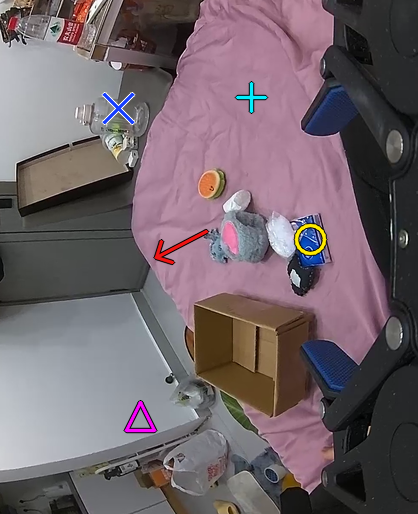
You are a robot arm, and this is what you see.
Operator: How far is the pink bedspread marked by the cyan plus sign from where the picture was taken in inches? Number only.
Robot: 20.8
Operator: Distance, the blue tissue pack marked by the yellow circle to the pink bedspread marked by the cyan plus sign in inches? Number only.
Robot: 11.3
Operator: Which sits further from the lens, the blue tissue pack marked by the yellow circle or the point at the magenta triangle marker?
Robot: point at the magenta triangle marker
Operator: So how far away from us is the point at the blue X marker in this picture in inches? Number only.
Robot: 34.8
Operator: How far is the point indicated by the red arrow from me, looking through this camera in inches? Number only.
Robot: 34.1
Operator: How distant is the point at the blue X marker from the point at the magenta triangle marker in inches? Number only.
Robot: 54.1
